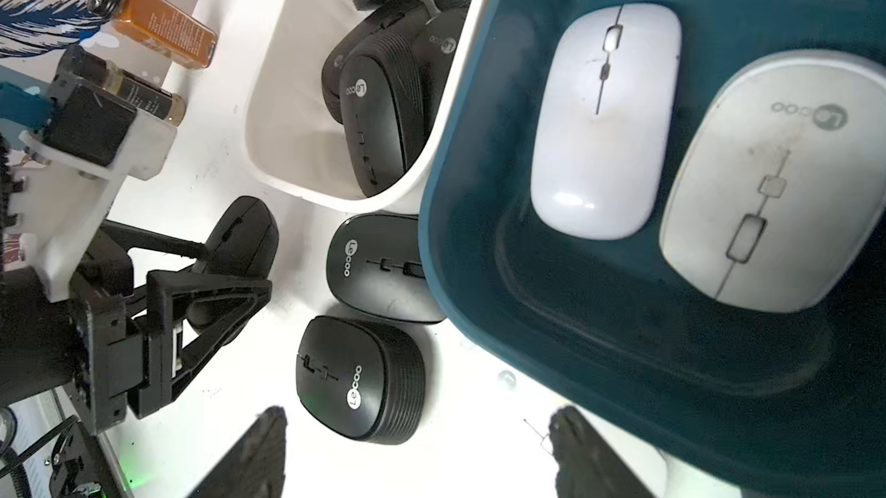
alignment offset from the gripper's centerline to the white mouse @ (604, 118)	Right: 8.3 cm and up: 4.2 cm
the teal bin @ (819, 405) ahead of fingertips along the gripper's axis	2.6 cm
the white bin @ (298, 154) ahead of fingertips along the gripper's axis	20.9 cm
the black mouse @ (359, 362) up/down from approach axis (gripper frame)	Down: 7.9 cm
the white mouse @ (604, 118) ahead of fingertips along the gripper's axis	11.3 cm
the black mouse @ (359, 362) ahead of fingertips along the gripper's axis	9.2 cm
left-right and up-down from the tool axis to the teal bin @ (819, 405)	Right: 13.3 cm and down: 2.6 cm
